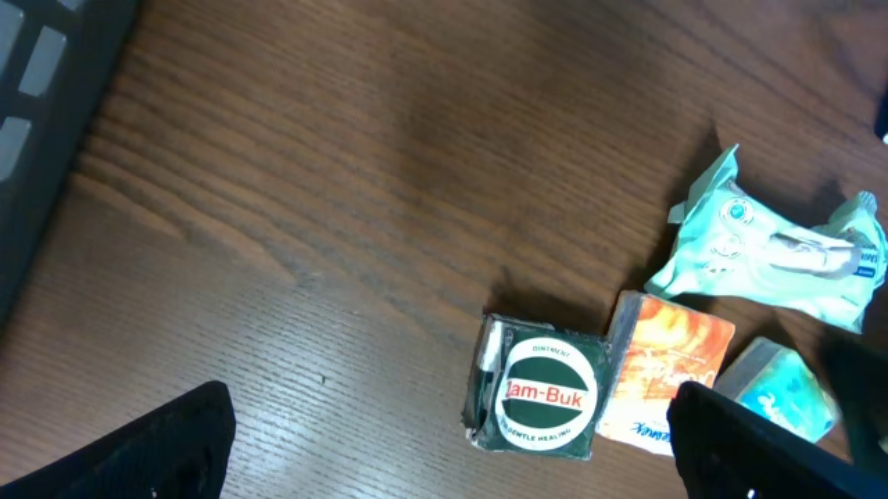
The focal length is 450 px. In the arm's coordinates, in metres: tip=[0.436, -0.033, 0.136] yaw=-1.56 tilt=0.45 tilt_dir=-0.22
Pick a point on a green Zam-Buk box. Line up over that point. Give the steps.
Green Zam-Buk box: at (545, 395)
Going straight down, the gripper lands at: (415, 308)
Offset right in the image ≈ 0.062 m
Offset up in the image ≈ -0.038 m
Image right, in the arm's axes = (cos(yaw), sin(yaw)) = (cos(-1.56), sin(-1.56)) = (0.011, -1.000)
Image up, in the arm's axes = (-sin(yaw), cos(yaw)) = (1.000, 0.011)
Move = offset right × image right + offset up × image up = 0.062 × (0.011, -1.000) + (-0.038) × (1.000, 0.011) = (-0.037, -0.062) m
New position = tip + move = (0.436, -0.033) + (-0.037, -0.062) = (0.399, -0.095) m
Distance to move = √((-0.037)² + (-0.062)²) = 0.072 m
Already lined up (within 0.02 m)? 0.072 ≥ 0.02, so no
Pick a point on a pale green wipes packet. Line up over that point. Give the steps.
Pale green wipes packet: at (765, 250)
Going straight down, the gripper lands at: (415, 308)
Offset right in the image ≈ 0.162 m
Offset up in the image ≈ 0.032 m
Image right, in the arm's axes = (cos(yaw), sin(yaw)) = (cos(-1.56), sin(-1.56)) = (0.011, -1.000)
Image up, in the arm's axes = (-sin(yaw), cos(yaw)) = (1.000, 0.011)
Move = offset right × image right + offset up × image up = 0.162 × (0.011, -1.000) + 0.032 × (1.000, 0.011) = (0.034, -0.162) m
New position = tip + move = (0.436, -0.033) + (0.034, -0.162) = (0.470, -0.195) m
Distance to move = √(0.034² + (-0.162)²) = 0.166 m
Already lined up (within 0.02 m)? 0.166 ≥ 0.02, so no
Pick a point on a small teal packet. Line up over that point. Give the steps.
Small teal packet: at (784, 387)
Going straight down, the gripper lands at: (415, 308)
Offset right in the image ≈ 0.180 m
Offset up in the image ≈ -0.035 m
Image right, in the arm's axes = (cos(yaw), sin(yaw)) = (cos(-1.56), sin(-1.56)) = (0.011, -1.000)
Image up, in the arm's axes = (-sin(yaw), cos(yaw)) = (1.000, 0.011)
Move = offset right × image right + offset up × image up = 0.180 × (0.011, -1.000) + (-0.035) × (1.000, 0.011) = (-0.033, -0.180) m
New position = tip + move = (0.436, -0.033) + (-0.033, -0.180) = (0.403, -0.213) m
Distance to move = √((-0.033)² + (-0.180)²) = 0.183 m
Already lined up (within 0.02 m)? 0.183 ≥ 0.02, so no
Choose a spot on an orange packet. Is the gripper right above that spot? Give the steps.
Orange packet: at (673, 368)
Going straight down, the gripper lands at: (415, 308)
Offset right in the image ≈ 0.126 m
Offset up in the image ≈ -0.026 m
Image right, in the arm's axes = (cos(yaw), sin(yaw)) = (cos(-1.56), sin(-1.56)) = (0.011, -1.000)
Image up, in the arm's axes = (-sin(yaw), cos(yaw)) = (1.000, 0.011)
Move = offset right × image right + offset up × image up = 0.126 × (0.011, -1.000) + (-0.026) × (1.000, 0.011) = (-0.025, -0.126) m
New position = tip + move = (0.436, -0.033) + (-0.025, -0.126) = (0.411, -0.159) m
Distance to move = √((-0.025)² + (-0.126)²) = 0.128 m
Lined up (within 0.02 m)? 0.128 ≥ 0.02, so no
